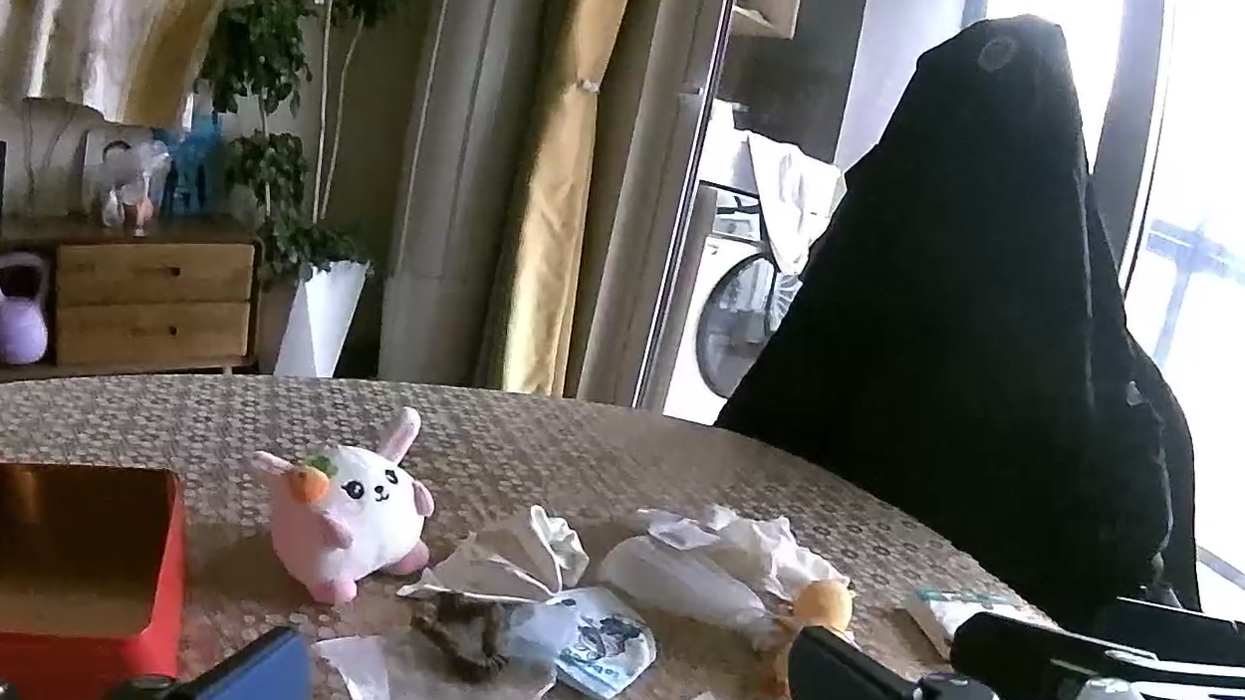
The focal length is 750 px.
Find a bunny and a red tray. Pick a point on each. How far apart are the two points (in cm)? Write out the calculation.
Bunny: at (350, 513), depth ~ 45.4 cm
Red tray: at (40, 581), depth ~ 40.5 cm
Gap across the image ~ 21.8 cm
Depth gap = 45.4 - 40.5 = 4.9 cm
Total distance = sqrt(gap across the image**2 + depth gap**2) = sqrt(21.8**2 + 4.9**2) = 22.3 cm
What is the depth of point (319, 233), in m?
1.790
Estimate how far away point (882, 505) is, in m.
0.831
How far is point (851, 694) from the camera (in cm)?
10.7
